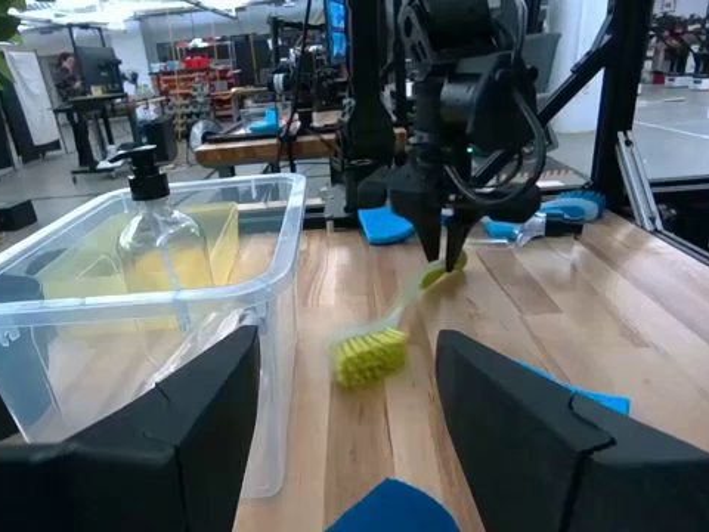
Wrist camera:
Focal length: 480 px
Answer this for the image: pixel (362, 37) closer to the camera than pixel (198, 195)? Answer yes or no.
No.
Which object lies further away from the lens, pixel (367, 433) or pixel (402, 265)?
Pixel (402, 265).
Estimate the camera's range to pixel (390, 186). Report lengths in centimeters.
Around 45 centimeters.
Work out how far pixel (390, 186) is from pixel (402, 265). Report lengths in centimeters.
Around 17 centimeters.
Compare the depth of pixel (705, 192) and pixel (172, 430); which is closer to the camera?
Pixel (172, 430).
